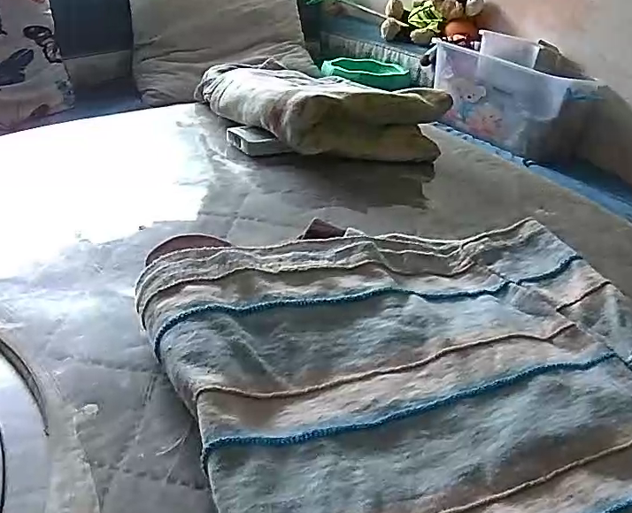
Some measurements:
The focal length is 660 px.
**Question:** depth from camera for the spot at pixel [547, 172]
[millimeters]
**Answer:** Close to 1578 mm.

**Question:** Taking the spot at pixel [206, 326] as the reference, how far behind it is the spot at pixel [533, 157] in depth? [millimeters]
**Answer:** By about 1411 mm.

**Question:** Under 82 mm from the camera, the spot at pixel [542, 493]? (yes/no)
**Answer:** No.

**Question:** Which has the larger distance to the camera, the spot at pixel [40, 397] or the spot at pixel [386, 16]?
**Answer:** The spot at pixel [386, 16] is the farther one.

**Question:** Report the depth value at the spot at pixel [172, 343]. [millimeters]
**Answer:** Roughly 233 mm from the viewpoint.

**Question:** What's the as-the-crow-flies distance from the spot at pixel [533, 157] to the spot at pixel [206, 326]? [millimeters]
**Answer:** 1564 mm

